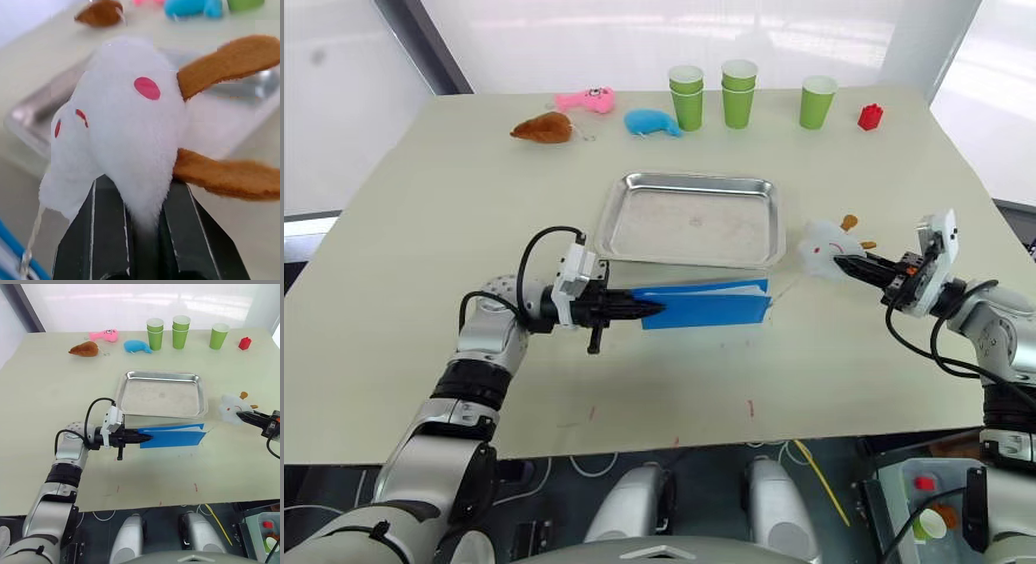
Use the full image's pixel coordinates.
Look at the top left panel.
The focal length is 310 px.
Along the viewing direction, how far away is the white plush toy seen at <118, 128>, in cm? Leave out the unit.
8.1
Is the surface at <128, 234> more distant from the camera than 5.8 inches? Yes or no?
no
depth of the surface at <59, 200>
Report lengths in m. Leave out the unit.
0.132
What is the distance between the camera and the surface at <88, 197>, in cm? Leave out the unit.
6.9
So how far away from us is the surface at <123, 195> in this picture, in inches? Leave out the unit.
2.8
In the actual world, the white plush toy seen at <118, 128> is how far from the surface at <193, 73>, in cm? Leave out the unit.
3.6
